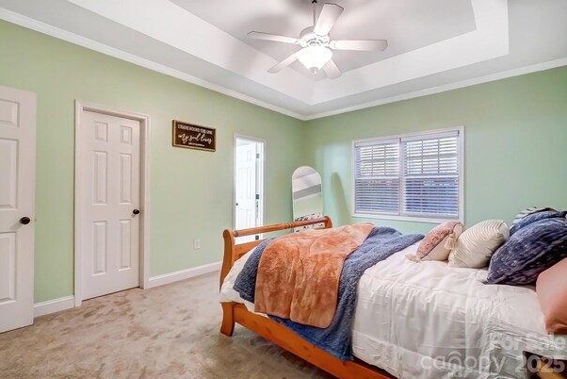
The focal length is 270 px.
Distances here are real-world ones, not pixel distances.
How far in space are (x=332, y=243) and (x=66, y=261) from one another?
2523mm

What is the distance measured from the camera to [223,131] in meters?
3.92

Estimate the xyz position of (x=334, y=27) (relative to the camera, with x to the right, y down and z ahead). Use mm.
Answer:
(559, -1756, 2915)

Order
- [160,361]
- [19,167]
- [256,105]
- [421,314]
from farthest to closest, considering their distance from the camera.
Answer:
[256,105] > [19,167] > [160,361] > [421,314]

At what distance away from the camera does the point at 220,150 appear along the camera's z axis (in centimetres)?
389

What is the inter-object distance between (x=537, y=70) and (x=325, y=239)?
3308 mm

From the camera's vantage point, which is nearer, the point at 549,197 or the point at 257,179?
the point at 549,197

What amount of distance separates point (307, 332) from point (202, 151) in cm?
278

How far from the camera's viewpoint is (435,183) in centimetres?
384

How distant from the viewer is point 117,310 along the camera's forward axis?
258 cm

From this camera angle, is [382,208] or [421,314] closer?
[421,314]

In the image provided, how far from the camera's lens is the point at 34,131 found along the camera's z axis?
2334mm

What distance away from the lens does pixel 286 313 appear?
168cm

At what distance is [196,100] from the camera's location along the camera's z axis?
3594 millimetres

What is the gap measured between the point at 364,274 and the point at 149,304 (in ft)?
7.47

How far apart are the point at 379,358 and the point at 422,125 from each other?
3.47 meters

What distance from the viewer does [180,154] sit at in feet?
11.3

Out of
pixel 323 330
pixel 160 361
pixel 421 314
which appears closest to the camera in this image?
pixel 421 314

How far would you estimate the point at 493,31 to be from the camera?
2.74 m

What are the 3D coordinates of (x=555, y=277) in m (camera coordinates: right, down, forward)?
(1.10, 0.36, 1.09)

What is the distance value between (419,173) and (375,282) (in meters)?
3.05

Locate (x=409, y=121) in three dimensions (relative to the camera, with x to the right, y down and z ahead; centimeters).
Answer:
(188, -102, 402)

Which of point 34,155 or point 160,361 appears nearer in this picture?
point 160,361
